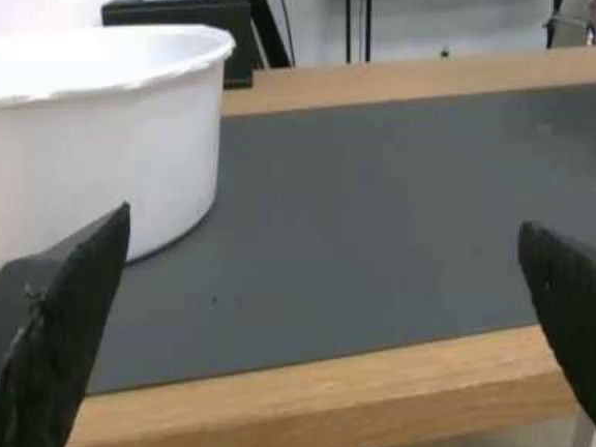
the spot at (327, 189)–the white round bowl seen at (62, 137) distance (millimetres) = 205
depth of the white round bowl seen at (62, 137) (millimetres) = 260
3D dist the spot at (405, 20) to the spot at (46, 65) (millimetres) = 2938
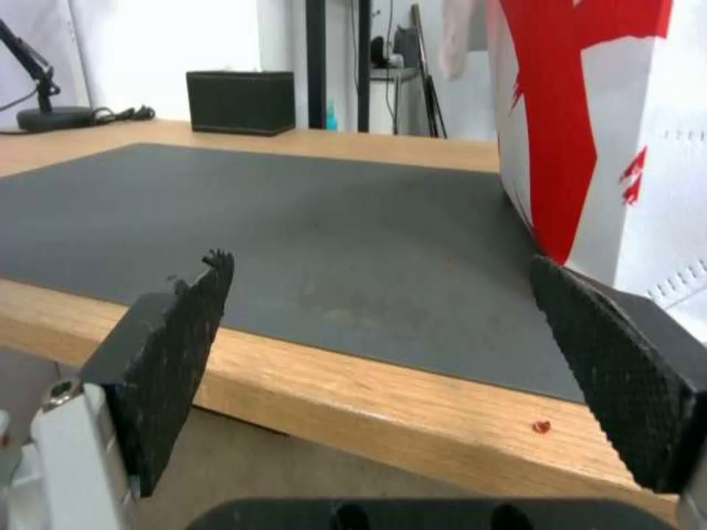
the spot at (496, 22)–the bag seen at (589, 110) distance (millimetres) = 112
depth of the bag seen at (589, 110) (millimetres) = 217
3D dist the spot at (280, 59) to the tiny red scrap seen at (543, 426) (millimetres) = 932
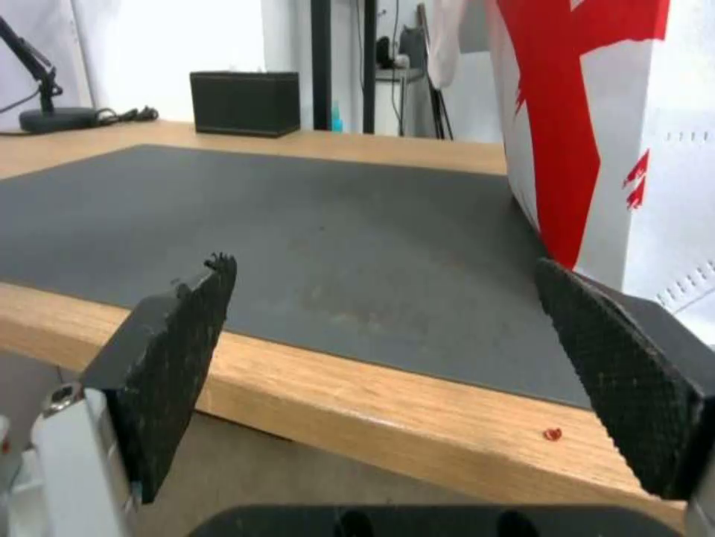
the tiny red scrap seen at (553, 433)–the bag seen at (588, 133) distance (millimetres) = 139
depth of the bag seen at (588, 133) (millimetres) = 224
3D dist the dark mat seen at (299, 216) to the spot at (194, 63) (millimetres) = 698
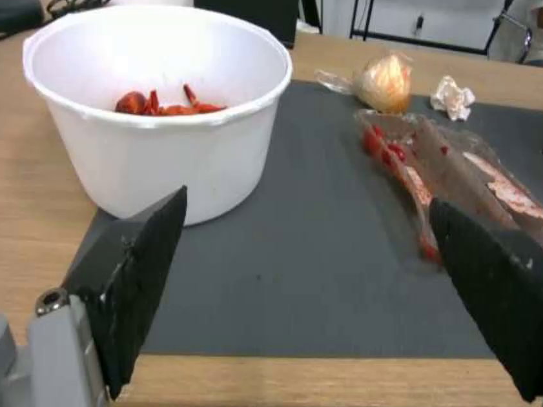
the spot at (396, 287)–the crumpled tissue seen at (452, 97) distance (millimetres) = 350
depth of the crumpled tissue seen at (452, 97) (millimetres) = 495
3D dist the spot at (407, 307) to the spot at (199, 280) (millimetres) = 169
